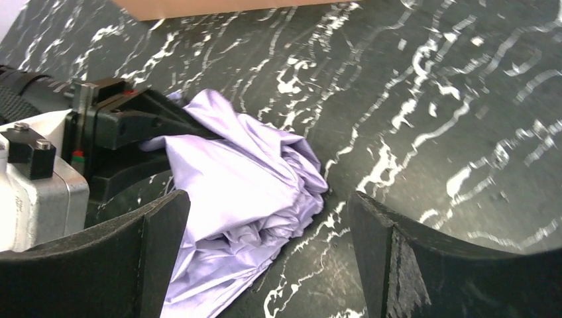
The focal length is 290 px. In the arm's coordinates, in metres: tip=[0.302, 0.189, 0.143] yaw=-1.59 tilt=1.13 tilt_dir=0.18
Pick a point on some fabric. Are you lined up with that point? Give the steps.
Fabric: pixel (248, 177)
Spot straight below the gripper: (319, 207)
Offset right in the picture ≈ -0.032 m
Offset up in the picture ≈ 0.018 m
Picture right, in the arm's axes = (cos(yaw), sin(yaw)) = (cos(-1.59), sin(-1.59)) = (-0.019, -1.000)
Picture up, in the arm's axes = (-sin(yaw), cos(yaw)) = (1.000, -0.019)
Move = offset right × picture right + offset up × picture up = -0.032 × (-0.019, -1.000) + 0.018 × (1.000, -0.019) = (0.019, 0.032) m
Goal = tip + move = (0.302, 0.189) + (0.019, 0.032) = (0.321, 0.221) m
Length of the move = √(0.019² + 0.032²) = 0.037 m
Lined up (within 0.02 m)? 0.037 ≥ 0.02, so no
